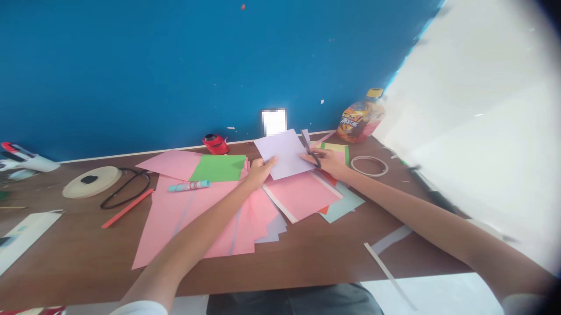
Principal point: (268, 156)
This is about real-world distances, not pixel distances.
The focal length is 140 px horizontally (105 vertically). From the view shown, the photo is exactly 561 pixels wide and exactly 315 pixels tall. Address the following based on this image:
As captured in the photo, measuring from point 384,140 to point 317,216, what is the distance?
386 mm

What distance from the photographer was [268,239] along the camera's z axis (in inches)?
11.17

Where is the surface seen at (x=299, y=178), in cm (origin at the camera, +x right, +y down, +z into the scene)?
(8.6, 7.9, 37.8)

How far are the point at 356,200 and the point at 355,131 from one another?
10.36 inches

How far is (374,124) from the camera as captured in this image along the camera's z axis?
393 mm

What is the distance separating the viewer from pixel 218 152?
47.6cm

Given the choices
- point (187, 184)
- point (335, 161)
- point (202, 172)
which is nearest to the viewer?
point (335, 161)

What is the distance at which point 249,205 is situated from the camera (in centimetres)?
34.5

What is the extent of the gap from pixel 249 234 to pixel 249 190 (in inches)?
4.69

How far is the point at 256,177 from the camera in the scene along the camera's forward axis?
350 millimetres

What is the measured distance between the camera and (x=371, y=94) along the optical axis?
1.135 feet

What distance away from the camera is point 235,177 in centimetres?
41.3

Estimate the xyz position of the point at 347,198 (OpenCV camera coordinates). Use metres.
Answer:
(0.190, 0.132, 0.329)

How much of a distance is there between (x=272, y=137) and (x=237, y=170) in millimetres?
178

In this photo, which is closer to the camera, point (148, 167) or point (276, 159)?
point (276, 159)

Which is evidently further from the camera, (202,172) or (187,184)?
(202,172)

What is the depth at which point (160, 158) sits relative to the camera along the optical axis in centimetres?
48.2

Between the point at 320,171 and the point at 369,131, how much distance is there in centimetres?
22.5

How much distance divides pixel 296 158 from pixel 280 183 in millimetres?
100

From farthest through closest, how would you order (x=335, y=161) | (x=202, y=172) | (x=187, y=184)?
(x=202, y=172) → (x=187, y=184) → (x=335, y=161)

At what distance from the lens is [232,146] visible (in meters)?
0.527

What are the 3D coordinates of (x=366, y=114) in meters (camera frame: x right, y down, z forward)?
(0.258, -0.153, 0.364)
